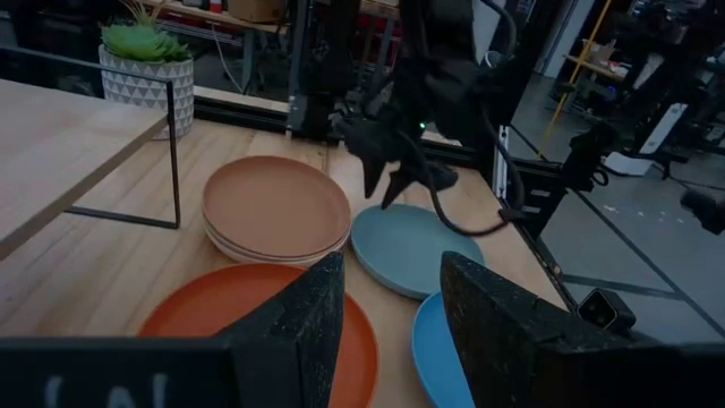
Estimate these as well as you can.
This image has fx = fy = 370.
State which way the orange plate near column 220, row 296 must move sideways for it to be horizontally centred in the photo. right
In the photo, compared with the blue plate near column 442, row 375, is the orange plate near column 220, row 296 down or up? up
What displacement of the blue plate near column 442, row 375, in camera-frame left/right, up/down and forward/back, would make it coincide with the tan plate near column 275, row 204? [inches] left: 7.6, up: 6.4, forward: 6.0
